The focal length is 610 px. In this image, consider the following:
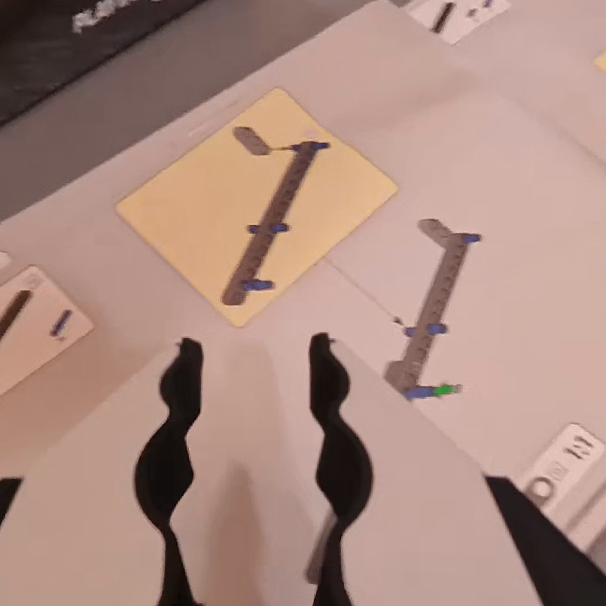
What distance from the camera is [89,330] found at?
195mm

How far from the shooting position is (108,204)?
22.2 cm

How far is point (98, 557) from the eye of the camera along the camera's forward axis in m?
0.074

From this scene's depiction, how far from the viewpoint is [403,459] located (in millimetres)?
98

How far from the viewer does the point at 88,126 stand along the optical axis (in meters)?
0.242

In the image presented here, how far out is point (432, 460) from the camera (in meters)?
0.097

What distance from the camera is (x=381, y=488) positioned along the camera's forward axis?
9.0cm

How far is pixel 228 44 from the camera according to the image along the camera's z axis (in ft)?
0.915
